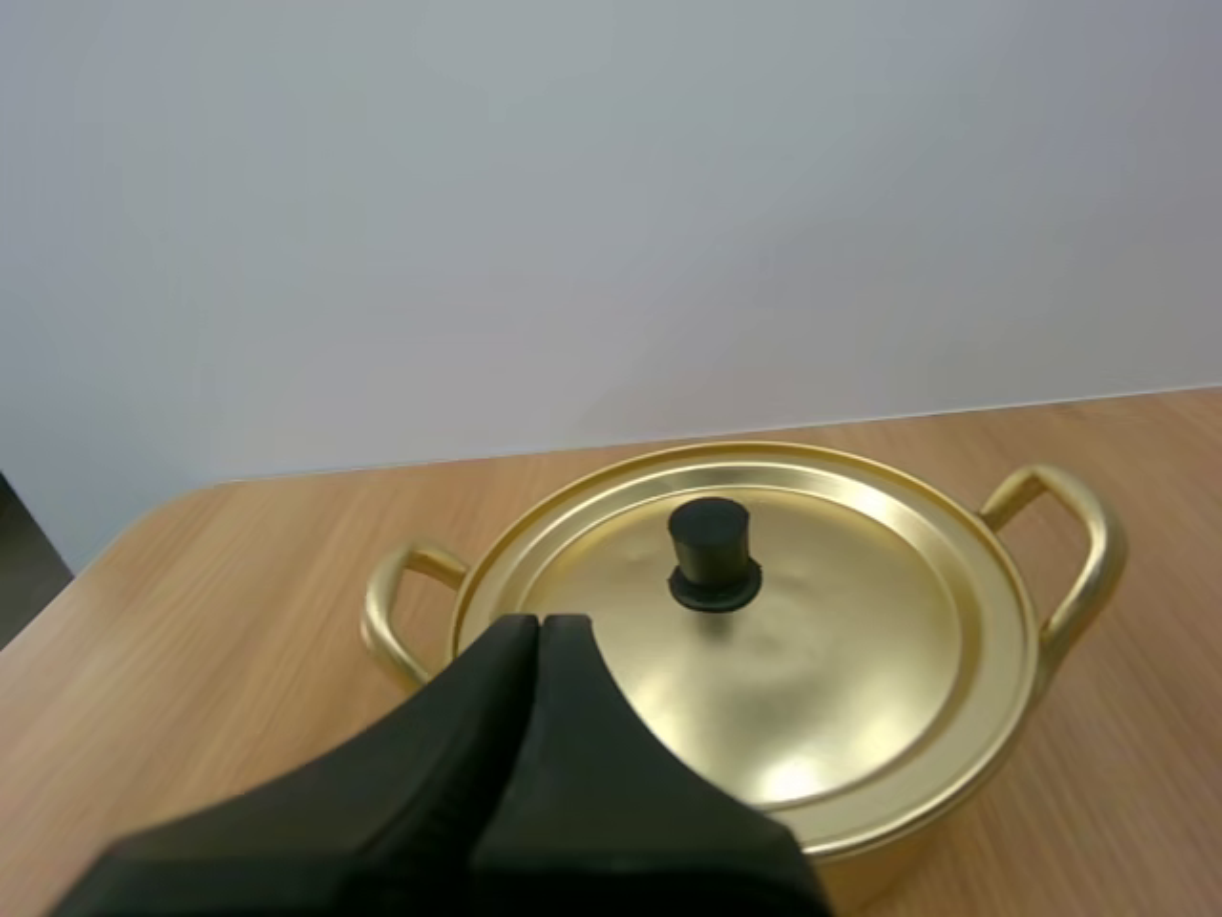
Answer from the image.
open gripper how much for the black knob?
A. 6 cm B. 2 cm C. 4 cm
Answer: B.
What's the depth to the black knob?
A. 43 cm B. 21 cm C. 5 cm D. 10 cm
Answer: B.
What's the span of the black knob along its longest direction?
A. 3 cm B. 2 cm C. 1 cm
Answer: A.
